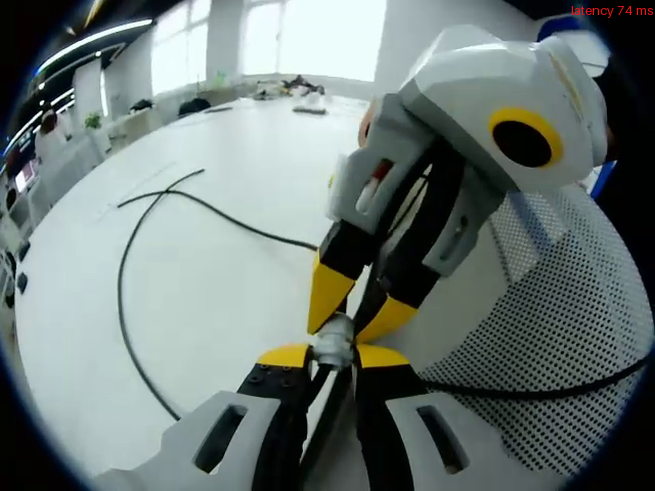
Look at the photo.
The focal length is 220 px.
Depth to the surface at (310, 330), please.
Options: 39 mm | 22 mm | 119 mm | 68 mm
119 mm
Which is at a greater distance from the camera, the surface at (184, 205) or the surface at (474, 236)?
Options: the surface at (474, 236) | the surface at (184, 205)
the surface at (184, 205)
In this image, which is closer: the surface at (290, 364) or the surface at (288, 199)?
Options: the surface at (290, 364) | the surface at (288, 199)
the surface at (290, 364)
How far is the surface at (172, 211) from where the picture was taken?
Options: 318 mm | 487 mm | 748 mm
318 mm
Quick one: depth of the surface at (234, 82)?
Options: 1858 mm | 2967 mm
1858 mm
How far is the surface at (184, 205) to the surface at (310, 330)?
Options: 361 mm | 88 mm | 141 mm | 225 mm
361 mm
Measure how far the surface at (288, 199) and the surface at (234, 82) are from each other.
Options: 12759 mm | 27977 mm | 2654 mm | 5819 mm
2654 mm
